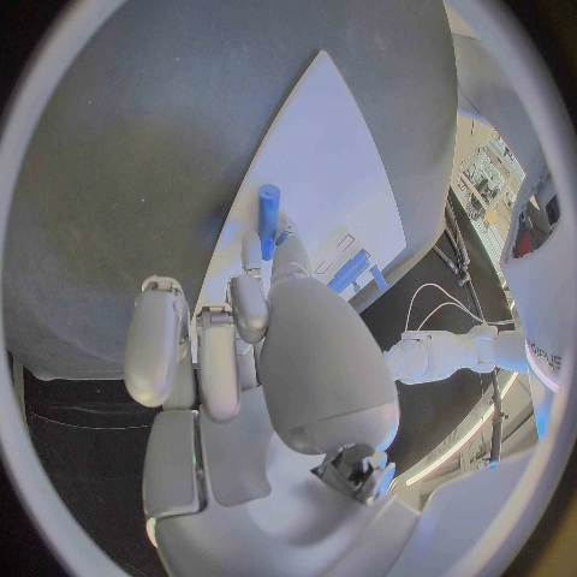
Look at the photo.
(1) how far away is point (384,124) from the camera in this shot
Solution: Somewhere near 9.0 centimetres.
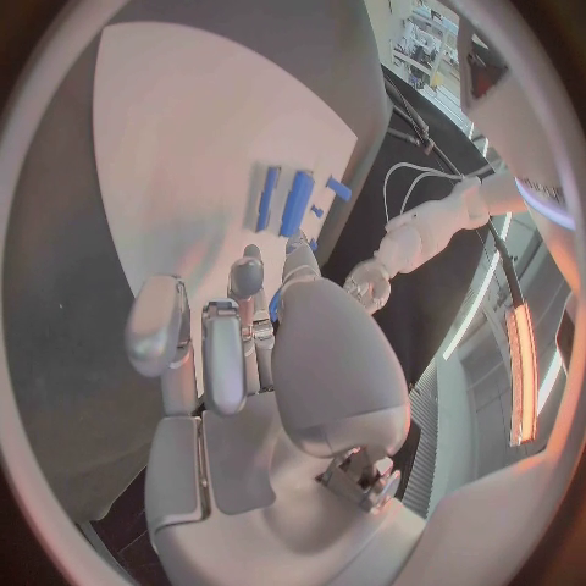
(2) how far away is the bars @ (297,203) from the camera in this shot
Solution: Somewhere near 16.7 centimetres.
